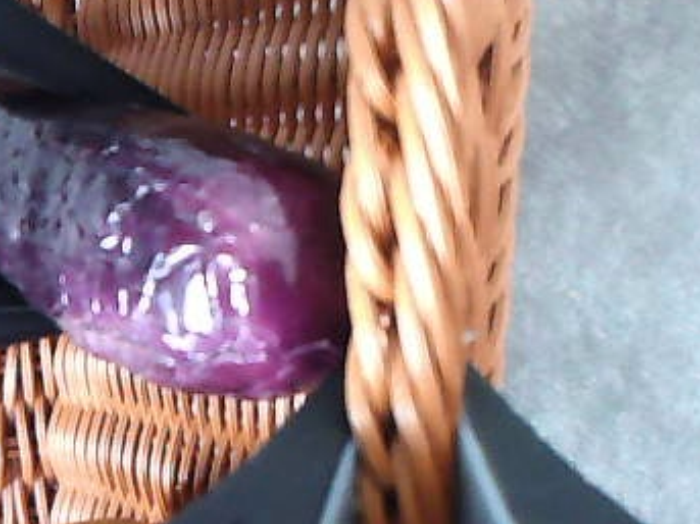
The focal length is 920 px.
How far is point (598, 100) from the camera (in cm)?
23.7
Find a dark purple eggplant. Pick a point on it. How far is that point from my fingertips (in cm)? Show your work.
Where the fingertips would meet: at (415, 374), depth ≈ 13.4 cm
Dark purple eggplant: at (180, 245), depth ≈ 10.9 cm
Forward = object depth − fingertip depth = 10.9 − 13.4 = -2.5 cm
Right of the fingertips ≈ -2.8 cm
Down from the fingertips ≈ -2.0 cm
Total distance = √(forward² + right² + down²) = √((-2.5)² + (-2.8)² + (-2.0)²) = 4.3 cm
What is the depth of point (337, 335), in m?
0.11
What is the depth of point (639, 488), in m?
0.23
